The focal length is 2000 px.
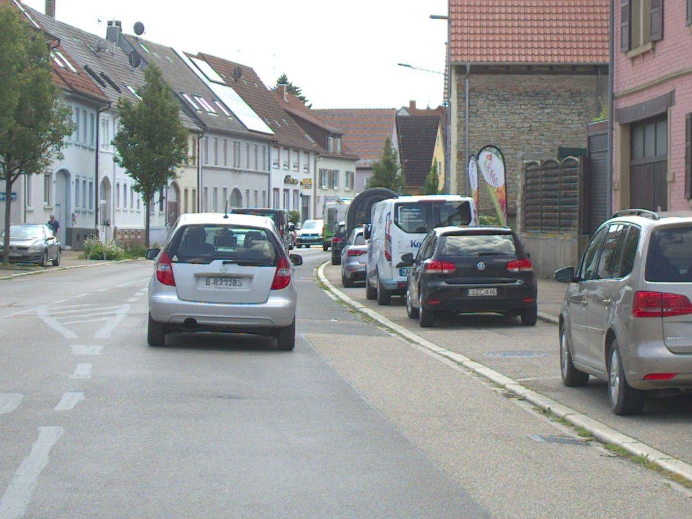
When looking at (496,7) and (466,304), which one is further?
(496,7)

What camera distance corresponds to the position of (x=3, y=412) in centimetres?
1538

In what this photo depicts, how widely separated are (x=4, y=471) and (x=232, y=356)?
10.0 metres

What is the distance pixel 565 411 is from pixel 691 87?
21394 mm

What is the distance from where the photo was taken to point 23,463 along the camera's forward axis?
39.4 feet

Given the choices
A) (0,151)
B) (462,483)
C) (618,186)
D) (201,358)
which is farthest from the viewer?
(0,151)

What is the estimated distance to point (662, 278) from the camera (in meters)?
15.6

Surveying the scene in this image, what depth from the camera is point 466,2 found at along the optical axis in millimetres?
71541

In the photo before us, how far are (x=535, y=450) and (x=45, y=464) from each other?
3.50 m

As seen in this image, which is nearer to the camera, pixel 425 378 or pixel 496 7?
pixel 425 378

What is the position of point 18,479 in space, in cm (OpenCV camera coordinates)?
(-186, 124, 1134)

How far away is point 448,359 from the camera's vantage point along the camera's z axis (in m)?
21.9

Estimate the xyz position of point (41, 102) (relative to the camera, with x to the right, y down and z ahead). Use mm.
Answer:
(-9450, -4856, 61718)

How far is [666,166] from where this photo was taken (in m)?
39.9

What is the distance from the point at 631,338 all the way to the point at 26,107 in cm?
4147

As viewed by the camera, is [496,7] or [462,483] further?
[496,7]

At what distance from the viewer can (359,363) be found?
21109 mm

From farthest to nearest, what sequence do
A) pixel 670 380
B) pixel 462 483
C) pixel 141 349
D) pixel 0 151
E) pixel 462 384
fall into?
pixel 0 151 → pixel 141 349 → pixel 462 384 → pixel 670 380 → pixel 462 483

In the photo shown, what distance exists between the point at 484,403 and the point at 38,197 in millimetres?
59907

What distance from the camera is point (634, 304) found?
53.1 feet

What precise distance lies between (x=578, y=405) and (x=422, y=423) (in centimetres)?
219

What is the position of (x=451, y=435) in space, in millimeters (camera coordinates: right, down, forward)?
(747, 1249, 14233)

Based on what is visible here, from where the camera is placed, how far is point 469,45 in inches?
2773
